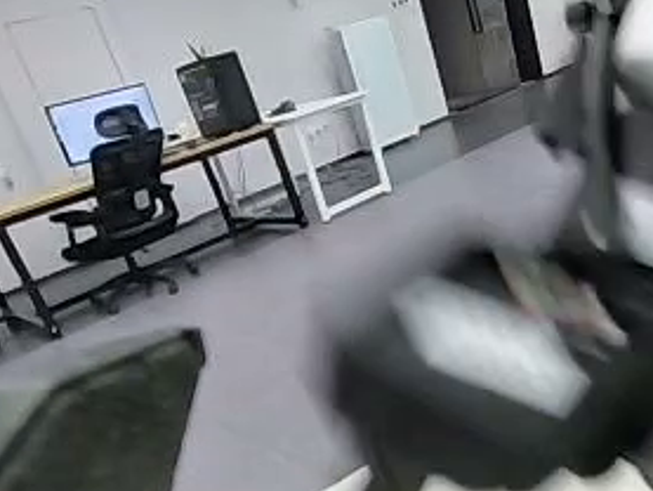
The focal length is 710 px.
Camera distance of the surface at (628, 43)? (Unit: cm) ~17.1 centimeters.
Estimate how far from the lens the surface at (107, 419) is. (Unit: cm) ~7.7 centimeters.
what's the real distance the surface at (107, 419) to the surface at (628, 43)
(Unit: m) ~0.150 meters.
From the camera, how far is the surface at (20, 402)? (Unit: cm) ~7.1 centimeters.
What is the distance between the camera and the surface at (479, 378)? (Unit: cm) ~14.4 centimeters.
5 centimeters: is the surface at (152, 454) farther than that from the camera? Yes.
